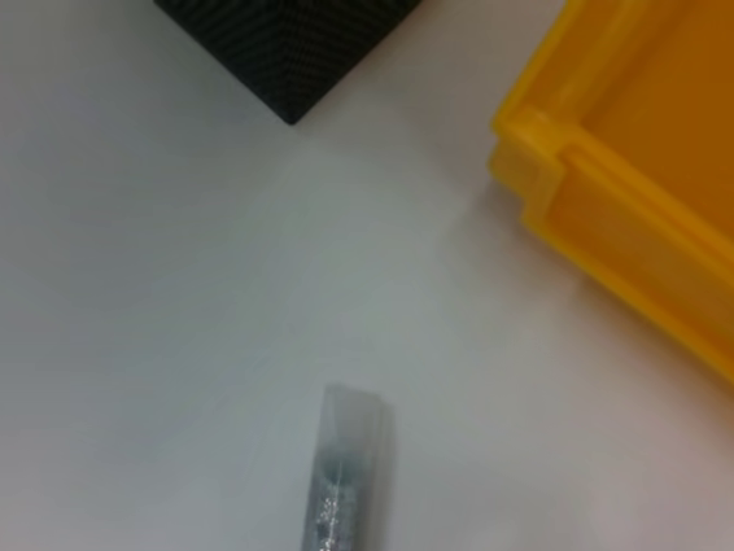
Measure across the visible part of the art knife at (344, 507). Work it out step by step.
Real size ≈ 1.5 cm
Edge pixels: (307, 502), (367, 511)
Size in pixels = √((367 - 307)² + (511 - 502)²) = 61 px
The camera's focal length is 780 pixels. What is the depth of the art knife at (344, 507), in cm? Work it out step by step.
Depth = focal length · real size / size in pixels = 780 · 1.5 / 61 = 19.2 cm
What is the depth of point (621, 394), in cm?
20.0
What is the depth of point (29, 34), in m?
0.219
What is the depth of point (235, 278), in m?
0.206
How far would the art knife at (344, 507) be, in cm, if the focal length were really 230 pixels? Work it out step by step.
Depth = focal length · real size / size in pixels = 230 · 1.5 / 61 = 5.7 cm
